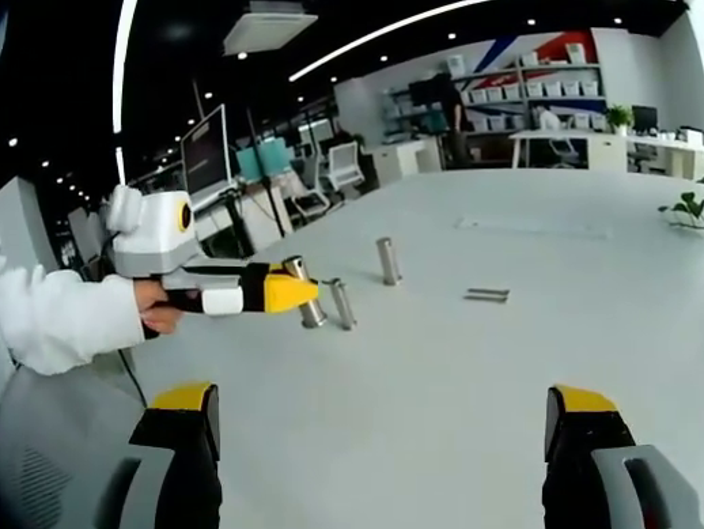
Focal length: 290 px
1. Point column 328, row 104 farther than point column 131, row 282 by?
551 cm
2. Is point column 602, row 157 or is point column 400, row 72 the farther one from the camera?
point column 400, row 72
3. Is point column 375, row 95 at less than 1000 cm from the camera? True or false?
true
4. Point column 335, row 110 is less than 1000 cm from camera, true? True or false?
true
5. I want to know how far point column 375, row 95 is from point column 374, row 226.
603 cm
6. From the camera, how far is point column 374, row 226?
65 cm
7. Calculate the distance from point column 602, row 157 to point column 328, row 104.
550 cm
